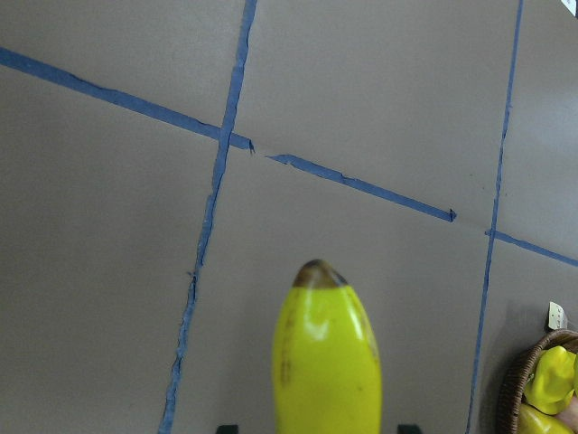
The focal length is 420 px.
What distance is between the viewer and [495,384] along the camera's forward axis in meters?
0.555

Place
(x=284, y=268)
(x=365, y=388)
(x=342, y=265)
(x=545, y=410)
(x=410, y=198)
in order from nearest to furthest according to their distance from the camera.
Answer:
(x=365, y=388)
(x=284, y=268)
(x=342, y=265)
(x=410, y=198)
(x=545, y=410)

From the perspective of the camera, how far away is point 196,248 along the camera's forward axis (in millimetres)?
317

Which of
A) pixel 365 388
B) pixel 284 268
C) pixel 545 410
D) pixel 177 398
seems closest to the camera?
pixel 365 388

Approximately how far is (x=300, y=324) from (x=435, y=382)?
1.344 feet

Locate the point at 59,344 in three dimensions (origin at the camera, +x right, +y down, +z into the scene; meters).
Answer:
(-0.146, 0.079, 0.266)

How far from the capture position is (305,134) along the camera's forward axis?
14.74 inches

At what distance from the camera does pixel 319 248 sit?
1.262ft

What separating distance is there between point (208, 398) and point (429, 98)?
382 millimetres

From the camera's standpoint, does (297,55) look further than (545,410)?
No

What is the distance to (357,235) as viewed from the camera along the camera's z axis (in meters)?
0.412

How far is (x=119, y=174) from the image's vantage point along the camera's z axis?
285 mm

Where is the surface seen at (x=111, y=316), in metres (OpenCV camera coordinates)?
(-0.120, 0.065, 0.283)

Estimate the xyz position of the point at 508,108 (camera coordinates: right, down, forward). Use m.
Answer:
(0.298, -0.150, 0.570)

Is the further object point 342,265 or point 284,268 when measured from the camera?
point 342,265

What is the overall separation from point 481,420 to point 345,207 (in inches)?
14.11

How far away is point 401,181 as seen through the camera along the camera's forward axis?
1.470 ft

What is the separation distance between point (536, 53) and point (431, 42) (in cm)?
25.0

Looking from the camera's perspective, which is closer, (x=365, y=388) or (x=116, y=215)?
(x=365, y=388)

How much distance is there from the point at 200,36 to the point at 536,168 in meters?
0.528

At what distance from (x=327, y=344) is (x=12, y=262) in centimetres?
21.4

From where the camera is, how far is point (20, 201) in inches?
9.96

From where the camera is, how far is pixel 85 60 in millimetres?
272
